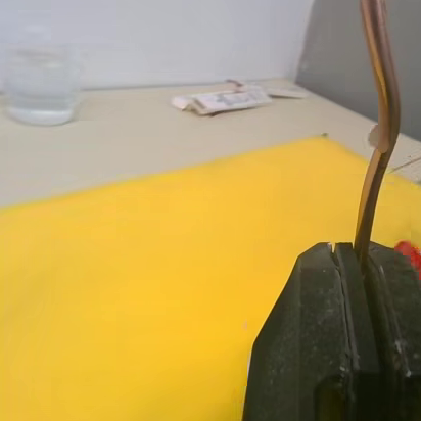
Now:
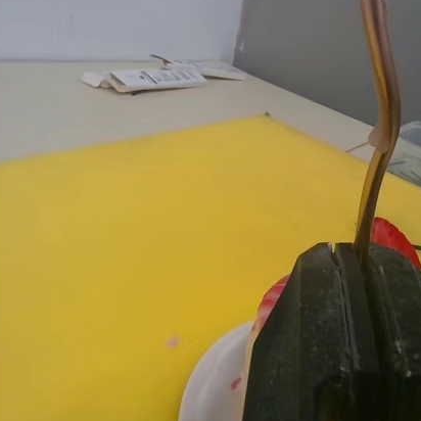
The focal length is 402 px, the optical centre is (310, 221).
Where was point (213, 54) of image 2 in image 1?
[278, 72]
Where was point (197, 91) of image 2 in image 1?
[265, 110]
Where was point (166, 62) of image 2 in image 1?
[238, 86]
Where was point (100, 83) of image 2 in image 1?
[185, 106]
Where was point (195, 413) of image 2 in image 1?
hidden
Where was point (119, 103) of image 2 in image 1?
[199, 125]
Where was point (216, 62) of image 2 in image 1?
[280, 81]
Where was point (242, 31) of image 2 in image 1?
[305, 51]
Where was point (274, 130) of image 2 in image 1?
[330, 149]
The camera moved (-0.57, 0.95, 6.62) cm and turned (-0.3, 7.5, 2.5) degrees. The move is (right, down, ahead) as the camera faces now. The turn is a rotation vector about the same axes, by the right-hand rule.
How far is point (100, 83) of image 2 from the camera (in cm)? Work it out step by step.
In image 1: (185, 106)
Lens distortion: small
Without the rotation = (185, 106) rotated by (0.3, -7.5, -2.5) degrees = (119, 105)
Shift in y = 105 - 83 = 22 px
Pixels from centre = 105 - 221 = -116 px
Depth = (focal length · move down - pixels from centre · move ahead) / shift = (402 · 0.95 - (-116) · 6.62) / 22 = (381.9 - (-767.92)) / 22 = 1149.82 / 22 = 52.3 cm
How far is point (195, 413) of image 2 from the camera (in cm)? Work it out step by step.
In image 1: hidden, so can't triangulate
Depth by eye ≈ 15.7 cm
